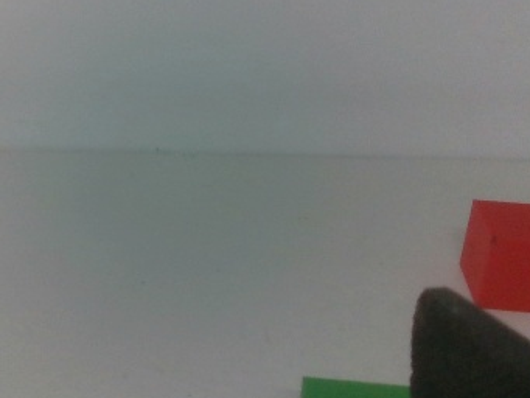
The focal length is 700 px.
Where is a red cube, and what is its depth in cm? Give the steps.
Position in the image: (521, 244)
Edge pixels: (515, 309), (524, 204)
Apparent size = √((524 − 515)² + (309 − 204)²) = 105 px
True size ≈ 6.9 cm
Depth = focal length × true size ÷ apparent size = 700 × 6.9 ÷ 105 = 46.0 cm
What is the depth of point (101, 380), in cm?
37.9
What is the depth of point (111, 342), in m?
0.406
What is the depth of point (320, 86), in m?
0.626
